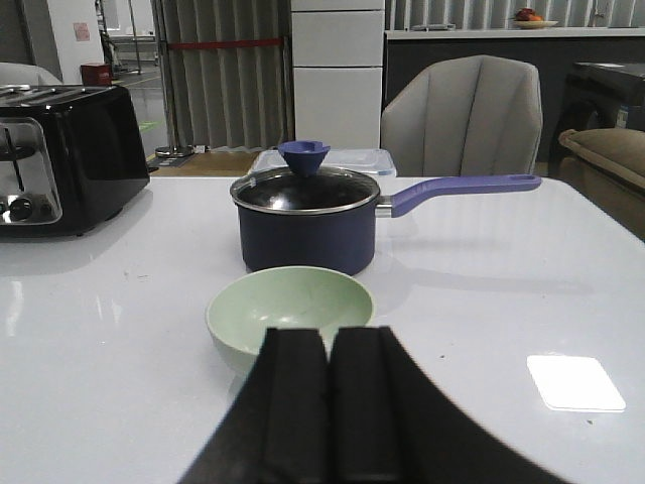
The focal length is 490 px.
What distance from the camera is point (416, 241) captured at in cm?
64.6

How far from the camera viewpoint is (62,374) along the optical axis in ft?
1.35

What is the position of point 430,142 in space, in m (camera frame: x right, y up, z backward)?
(0.356, 0.279, -1.585)

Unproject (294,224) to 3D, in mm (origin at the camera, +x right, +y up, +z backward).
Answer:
(-25, 6, -503)

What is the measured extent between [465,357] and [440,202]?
1.296 feet

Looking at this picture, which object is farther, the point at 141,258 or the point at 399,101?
the point at 399,101

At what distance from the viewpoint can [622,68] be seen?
1850 mm

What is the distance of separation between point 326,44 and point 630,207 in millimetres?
2296

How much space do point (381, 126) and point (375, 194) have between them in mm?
1065

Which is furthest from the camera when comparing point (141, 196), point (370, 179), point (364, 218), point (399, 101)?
point (399, 101)

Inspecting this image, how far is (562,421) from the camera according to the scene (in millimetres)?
355

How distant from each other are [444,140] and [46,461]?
1.44 meters

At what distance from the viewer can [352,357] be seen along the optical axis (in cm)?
10.3

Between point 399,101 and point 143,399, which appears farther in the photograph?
point 399,101

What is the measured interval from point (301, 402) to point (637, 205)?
55.48 inches

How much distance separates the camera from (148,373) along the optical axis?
1.347 feet

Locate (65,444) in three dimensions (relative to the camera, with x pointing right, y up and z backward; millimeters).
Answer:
(-174, -146, -343)

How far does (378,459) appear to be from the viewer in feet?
0.26

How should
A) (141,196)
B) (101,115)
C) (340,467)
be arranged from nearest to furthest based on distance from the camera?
(340,467)
(101,115)
(141,196)

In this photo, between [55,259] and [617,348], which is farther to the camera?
[55,259]

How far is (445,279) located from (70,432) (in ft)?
1.26

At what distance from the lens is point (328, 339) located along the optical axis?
43.1 cm

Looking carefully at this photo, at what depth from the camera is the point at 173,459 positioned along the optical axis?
1.081ft
